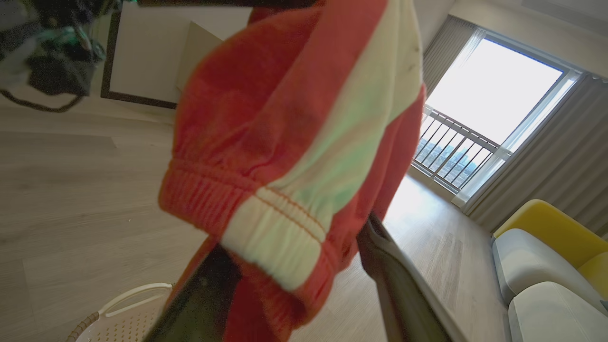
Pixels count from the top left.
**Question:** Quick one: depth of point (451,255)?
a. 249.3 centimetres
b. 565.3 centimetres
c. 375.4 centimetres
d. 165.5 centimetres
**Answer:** d

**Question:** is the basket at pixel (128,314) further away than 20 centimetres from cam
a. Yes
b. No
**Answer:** a

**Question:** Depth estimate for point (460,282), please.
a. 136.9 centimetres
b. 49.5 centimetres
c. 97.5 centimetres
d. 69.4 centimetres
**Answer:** a

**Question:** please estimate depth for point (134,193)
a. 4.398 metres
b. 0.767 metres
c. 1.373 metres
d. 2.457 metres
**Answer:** b

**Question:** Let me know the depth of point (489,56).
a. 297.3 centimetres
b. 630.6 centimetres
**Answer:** a

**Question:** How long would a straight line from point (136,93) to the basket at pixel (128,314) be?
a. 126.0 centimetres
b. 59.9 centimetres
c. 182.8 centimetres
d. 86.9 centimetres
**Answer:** a

